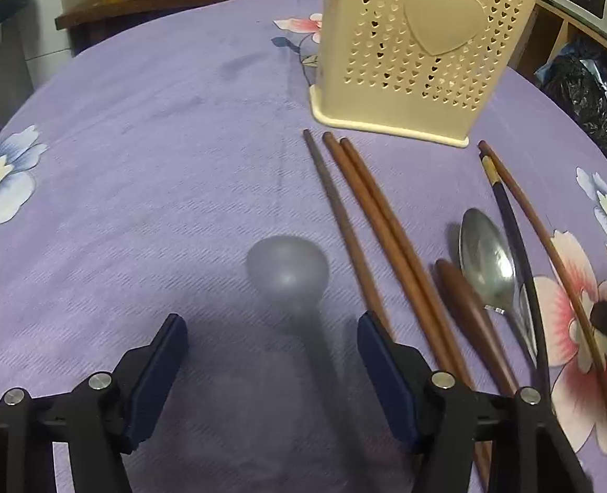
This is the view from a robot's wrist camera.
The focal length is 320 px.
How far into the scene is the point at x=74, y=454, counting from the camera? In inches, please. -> 1.7 inches
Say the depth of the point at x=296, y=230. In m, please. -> 0.159 meters
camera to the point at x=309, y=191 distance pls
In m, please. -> 0.175 meters
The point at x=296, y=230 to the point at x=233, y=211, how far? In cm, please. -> 3.3 centimeters
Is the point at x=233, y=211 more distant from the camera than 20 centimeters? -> No
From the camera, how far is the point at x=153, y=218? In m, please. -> 0.149 meters
